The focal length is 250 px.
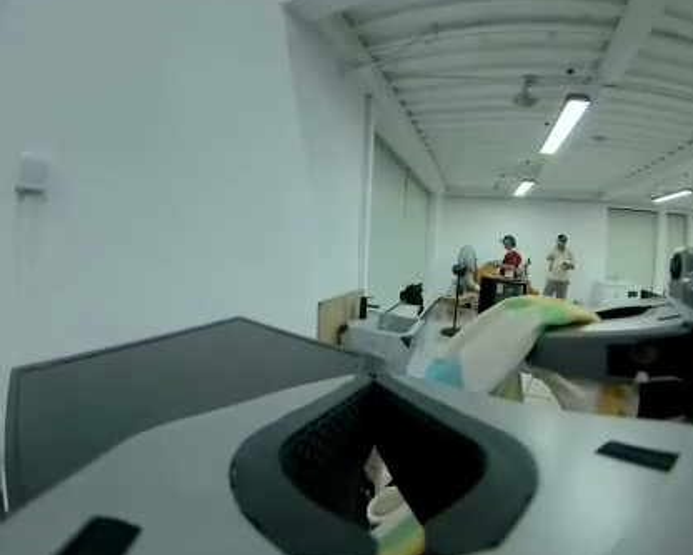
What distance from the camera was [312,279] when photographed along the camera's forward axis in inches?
60.81

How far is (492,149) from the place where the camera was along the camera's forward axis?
10.395 feet

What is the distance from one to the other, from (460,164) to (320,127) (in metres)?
3.648

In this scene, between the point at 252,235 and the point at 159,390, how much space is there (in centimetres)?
83.8

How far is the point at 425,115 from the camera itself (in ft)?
8.365

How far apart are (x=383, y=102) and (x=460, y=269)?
2.788m

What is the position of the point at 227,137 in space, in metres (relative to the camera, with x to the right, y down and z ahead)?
(-0.495, -0.557, 0.890)

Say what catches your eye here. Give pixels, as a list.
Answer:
- cloth [395,547]

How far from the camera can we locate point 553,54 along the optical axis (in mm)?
1108

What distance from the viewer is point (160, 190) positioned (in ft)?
2.335

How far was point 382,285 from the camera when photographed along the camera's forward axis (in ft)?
10.437

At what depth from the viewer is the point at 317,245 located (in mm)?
1556

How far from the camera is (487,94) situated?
1.888 m

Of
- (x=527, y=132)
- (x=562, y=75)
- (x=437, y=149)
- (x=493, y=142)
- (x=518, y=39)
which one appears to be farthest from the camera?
(x=437, y=149)

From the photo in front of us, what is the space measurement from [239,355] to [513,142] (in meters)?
4.034

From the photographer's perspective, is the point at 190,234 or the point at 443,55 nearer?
the point at 190,234

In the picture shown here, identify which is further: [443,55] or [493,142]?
[493,142]

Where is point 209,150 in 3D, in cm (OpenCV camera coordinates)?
(-53.5, -47.1, 83.7)
